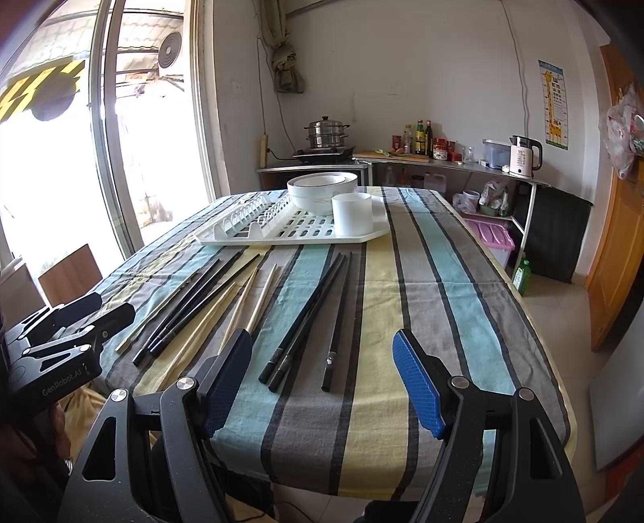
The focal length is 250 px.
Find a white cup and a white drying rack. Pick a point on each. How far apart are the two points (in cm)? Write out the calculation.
White cup: at (352, 207), depth ≈ 38.5 cm
White drying rack: at (285, 229), depth ≈ 47.5 cm
Gap across the image ≈ 12.1 cm
Depth gap = 47.5 - 38.5 = 9.0 cm
Straight-line distance = √(gap across the image² + depth gap²) = √(12.1² + 9.0²) = 15.1 cm
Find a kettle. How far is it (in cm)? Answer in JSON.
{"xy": [519, 164], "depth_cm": 92.9}
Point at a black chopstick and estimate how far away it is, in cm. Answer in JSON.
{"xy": [312, 300], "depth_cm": 28.6}
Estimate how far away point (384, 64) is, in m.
1.270
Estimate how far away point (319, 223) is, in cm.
49.6
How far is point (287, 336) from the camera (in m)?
0.239
